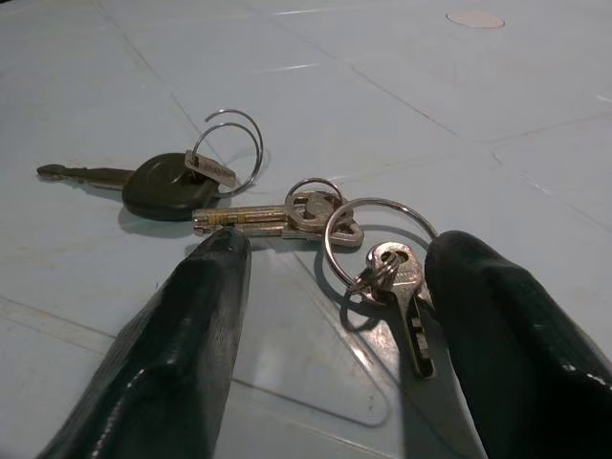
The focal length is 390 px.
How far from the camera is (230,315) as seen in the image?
0.283ft

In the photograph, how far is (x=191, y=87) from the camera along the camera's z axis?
199mm

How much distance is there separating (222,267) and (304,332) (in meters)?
0.033

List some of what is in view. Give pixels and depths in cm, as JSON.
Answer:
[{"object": "keys", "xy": [288, 215], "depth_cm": 12.3}]

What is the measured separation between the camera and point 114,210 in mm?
130

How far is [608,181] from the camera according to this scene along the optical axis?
15.4cm

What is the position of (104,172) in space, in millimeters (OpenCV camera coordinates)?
(-71, -18, 139)

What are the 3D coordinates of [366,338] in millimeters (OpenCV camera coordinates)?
(17, 30, 101)

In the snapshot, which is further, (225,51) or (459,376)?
(225,51)

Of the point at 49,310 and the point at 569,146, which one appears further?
the point at 569,146

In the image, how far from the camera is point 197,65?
0.723 ft

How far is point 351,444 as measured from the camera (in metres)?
0.082

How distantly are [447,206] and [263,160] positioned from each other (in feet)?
0.236

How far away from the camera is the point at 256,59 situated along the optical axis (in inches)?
9.06

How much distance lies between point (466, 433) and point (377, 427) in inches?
0.75

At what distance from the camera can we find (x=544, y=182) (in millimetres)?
152

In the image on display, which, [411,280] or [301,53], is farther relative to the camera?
[301,53]

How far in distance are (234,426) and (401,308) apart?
49 millimetres
